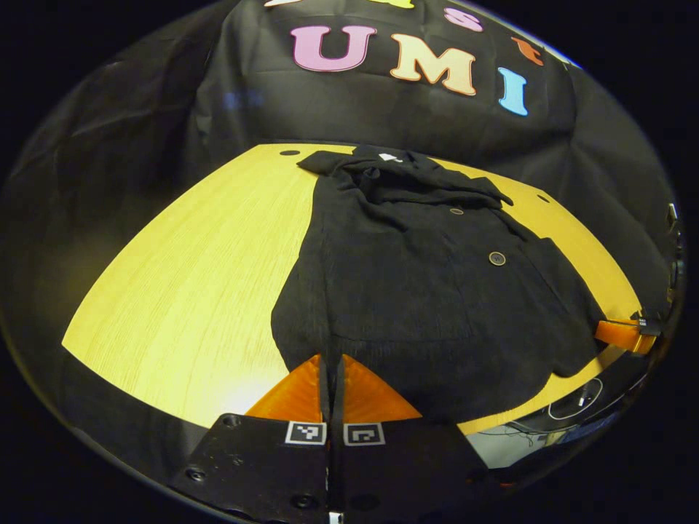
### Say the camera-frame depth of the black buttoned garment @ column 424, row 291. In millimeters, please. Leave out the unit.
188

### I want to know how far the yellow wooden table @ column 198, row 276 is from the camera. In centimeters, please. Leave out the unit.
17.4

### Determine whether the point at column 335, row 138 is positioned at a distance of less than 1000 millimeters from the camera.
yes

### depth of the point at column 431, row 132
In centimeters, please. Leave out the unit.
69.5

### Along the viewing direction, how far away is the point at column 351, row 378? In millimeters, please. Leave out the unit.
110

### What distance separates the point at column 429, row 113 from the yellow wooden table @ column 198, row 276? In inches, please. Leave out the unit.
35.2

